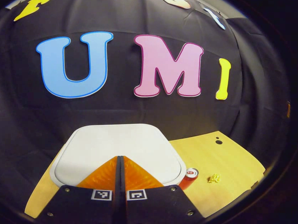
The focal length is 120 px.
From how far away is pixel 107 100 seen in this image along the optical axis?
0.444 metres

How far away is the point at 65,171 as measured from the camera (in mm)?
105

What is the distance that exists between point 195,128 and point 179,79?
380 mm

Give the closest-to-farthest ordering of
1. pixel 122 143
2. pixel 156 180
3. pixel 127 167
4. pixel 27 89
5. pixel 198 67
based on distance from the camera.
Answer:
pixel 156 180 → pixel 127 167 → pixel 122 143 → pixel 27 89 → pixel 198 67

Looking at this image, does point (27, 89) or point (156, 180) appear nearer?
point (156, 180)

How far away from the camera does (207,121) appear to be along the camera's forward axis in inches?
27.76

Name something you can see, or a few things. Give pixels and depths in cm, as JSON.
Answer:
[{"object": "rigid lid", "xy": [119, 146], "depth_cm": 20.3}]

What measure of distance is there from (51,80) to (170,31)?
573 mm

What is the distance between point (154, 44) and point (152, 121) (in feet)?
1.334

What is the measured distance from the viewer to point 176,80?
499mm

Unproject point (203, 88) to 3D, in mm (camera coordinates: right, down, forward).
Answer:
(309, -138, 570)

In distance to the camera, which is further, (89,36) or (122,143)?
(89,36)

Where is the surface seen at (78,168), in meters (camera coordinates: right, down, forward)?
(-0.094, 0.094, 0.123)

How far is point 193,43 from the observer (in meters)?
0.447

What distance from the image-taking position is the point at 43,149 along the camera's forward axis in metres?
0.433

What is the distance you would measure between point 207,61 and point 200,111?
321 millimetres

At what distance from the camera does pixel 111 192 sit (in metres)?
0.062

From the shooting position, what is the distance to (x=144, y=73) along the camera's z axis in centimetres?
44.3
